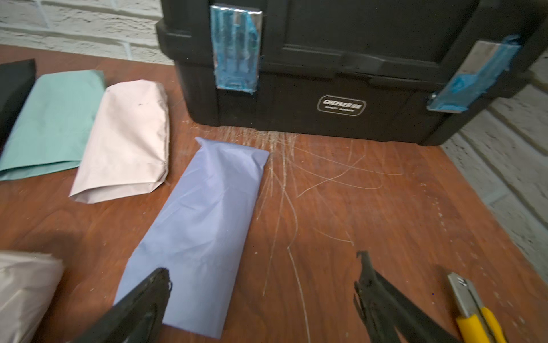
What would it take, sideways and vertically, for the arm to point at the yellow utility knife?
Right 166 millimetres, down 82 millimetres
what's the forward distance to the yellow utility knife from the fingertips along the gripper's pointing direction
Approx. 22 millimetres
